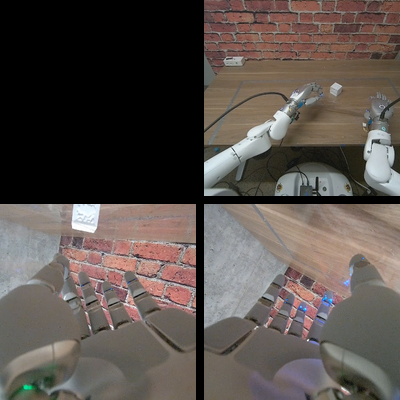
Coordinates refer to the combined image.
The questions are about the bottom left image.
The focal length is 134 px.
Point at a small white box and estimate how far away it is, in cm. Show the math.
Position in the image: (86, 210)
Edge pixels: (72, 210), (99, 214)
Span in pixels = sqrt((99 - 72)^2 + (214 - 210)^2) = 27 px
Physical span ≈ 5.3 cm
Depth = focal length * physical span / span in pixels = 134 * 5.3 / 27 = 26.3 cm
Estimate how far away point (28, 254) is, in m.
0.840
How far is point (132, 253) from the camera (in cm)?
62.0
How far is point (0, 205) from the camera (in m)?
0.441
